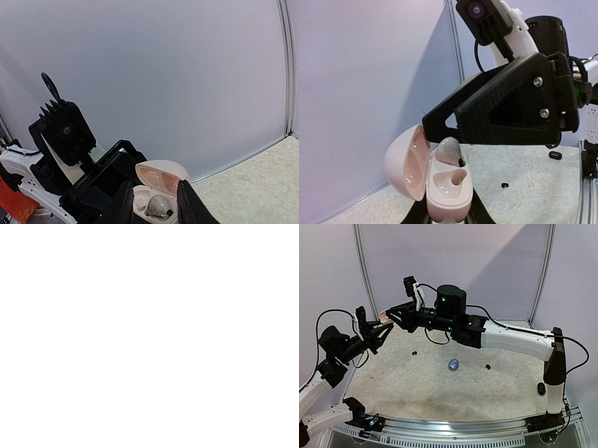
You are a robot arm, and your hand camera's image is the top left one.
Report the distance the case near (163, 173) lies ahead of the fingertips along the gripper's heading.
0.5 inches
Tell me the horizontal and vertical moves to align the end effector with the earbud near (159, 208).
0.1 inches right / 0.3 inches down
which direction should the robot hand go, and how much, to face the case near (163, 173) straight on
0.2 inches right / 0.0 inches up
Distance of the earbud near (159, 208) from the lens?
3.5 inches
